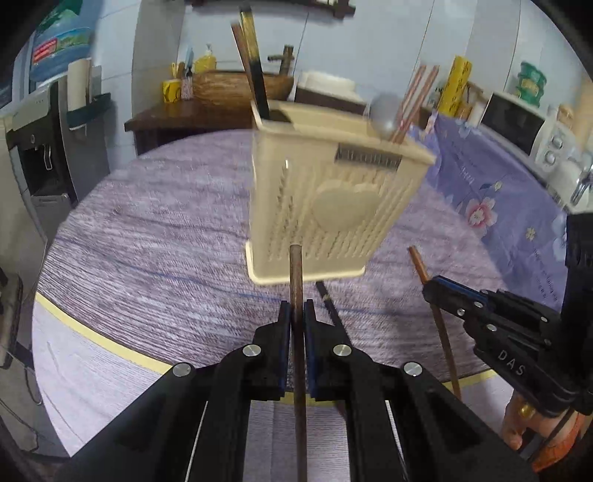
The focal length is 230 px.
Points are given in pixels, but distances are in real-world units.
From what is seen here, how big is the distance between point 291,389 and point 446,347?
0.134 m

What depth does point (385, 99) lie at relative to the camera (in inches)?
6.49

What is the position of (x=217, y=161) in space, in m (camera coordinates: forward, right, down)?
(0.376, -0.145, -0.158)

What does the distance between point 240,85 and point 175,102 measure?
40.6 centimetres

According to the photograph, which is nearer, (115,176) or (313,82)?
(115,176)

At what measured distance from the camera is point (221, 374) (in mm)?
66

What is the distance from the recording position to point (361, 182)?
153mm

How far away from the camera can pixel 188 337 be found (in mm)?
169

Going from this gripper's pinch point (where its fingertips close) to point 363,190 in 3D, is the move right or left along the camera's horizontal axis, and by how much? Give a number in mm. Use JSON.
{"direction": "right", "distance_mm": 49}

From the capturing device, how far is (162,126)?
573 millimetres

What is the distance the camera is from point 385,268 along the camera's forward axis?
27.1 centimetres

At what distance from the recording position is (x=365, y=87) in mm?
903

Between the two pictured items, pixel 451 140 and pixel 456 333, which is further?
pixel 451 140

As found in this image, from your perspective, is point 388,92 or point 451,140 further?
point 388,92

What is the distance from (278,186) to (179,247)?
152mm

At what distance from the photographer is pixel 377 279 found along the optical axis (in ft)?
0.840

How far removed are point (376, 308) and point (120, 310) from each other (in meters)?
0.263

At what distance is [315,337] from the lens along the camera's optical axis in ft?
0.292

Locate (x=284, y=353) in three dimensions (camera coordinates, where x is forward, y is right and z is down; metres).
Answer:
(0.082, -0.005, 0.041)

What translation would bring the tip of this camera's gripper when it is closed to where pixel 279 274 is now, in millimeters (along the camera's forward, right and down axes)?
(91, -17, -10)

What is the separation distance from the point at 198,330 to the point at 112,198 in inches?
10.33

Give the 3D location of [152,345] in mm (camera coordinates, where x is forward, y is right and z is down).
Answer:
(154, -124, 83)

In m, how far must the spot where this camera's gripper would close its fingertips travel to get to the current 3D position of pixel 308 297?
0.093

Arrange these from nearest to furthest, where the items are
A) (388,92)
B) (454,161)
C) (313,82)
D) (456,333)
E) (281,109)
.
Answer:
(281,109)
(456,333)
(313,82)
(454,161)
(388,92)

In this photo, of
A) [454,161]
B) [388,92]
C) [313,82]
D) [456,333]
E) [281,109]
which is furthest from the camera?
[388,92]

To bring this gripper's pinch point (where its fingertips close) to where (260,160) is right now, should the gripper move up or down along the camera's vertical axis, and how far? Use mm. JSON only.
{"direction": "up", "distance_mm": 89}

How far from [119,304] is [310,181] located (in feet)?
0.682
